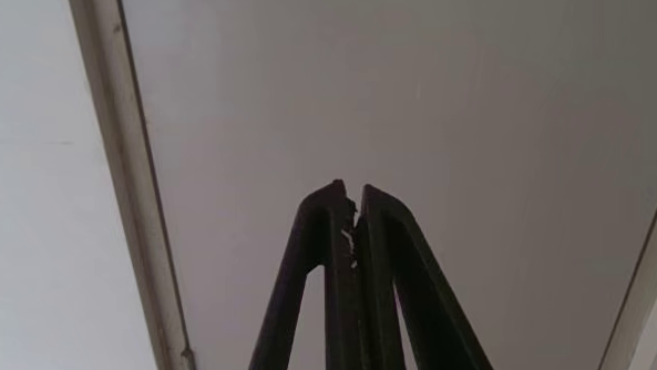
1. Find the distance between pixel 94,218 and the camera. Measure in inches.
Somewhere near 28.0 in.
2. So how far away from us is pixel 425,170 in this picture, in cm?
That's 70.0 cm.
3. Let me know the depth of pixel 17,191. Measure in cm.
Roughly 69.4 cm from the viewpoint.
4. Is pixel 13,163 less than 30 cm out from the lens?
no
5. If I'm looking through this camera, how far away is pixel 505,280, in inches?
Looks like 30.7 in.
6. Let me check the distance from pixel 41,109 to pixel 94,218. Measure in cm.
Roughly 12.6 cm.
